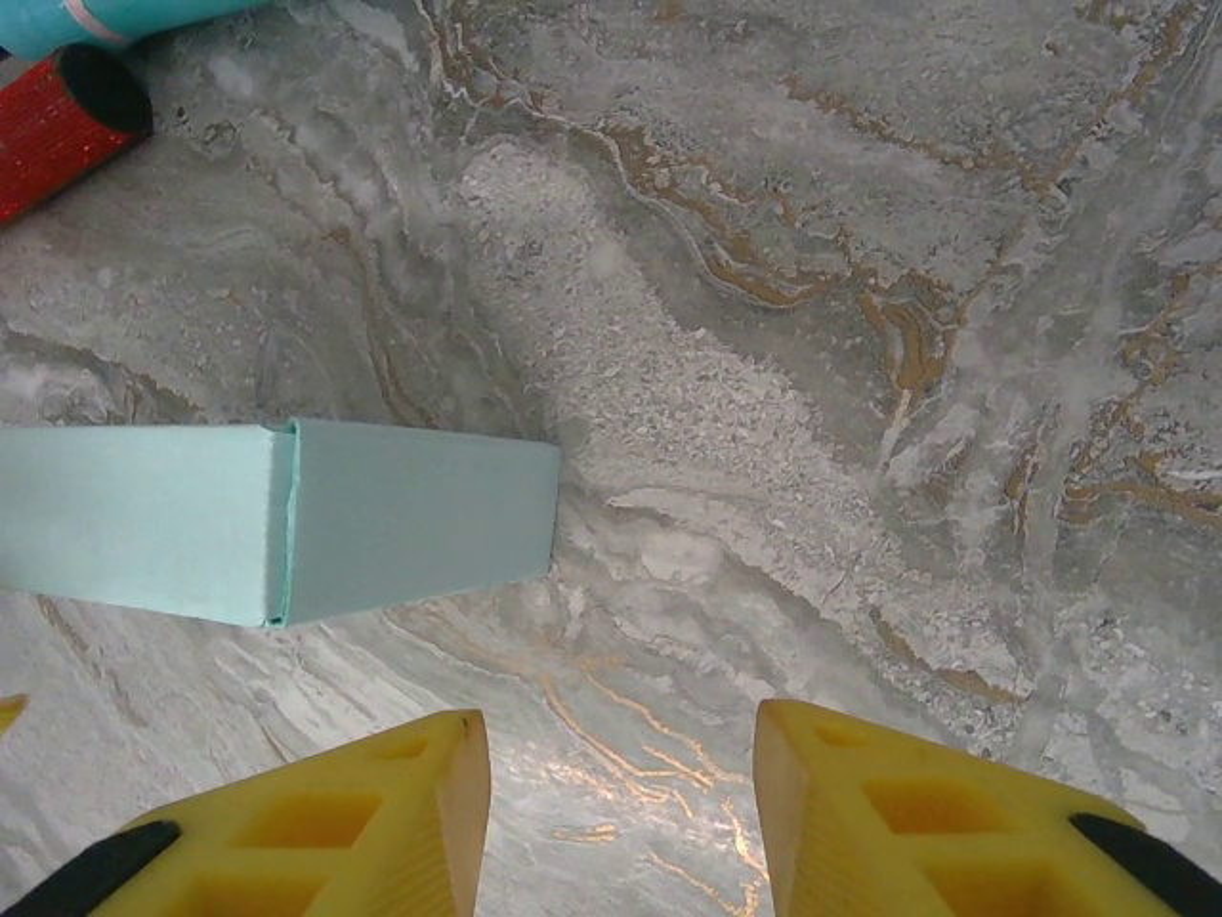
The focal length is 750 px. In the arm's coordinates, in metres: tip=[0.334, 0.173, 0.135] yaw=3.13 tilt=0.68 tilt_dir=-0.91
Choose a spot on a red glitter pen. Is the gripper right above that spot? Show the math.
Red glitter pen: at (79, 109)
Going straight down, the gripper lands at: (819, 618)
Gap right in the picture: about -0.282 m
Gap up in the picture: about 0.197 m
Picture right, in the arm's axes = (cos(yaw), sin(yaw)) = (cos(3.13), sin(3.13)) = (-1.000, 0.012)
Picture up, in the arm's axes = (-sin(yaw), cos(yaw)) = (-0.012, -1.000)
Move = gap right * picture right + gap up * picture up = -0.282 * (-1.000, 0.012) + 0.197 * (-0.012, -1.000) = (0.280, -0.200) m
New position = tip + move = (0.334, 0.173) + (0.280, -0.200) = (0.614, -0.027) m
Length of the move = sqrt(0.280^2 + (-0.200)^2) = 0.344 m
Lined up (within 0.02 m)? 0.344 >= 0.02, so no
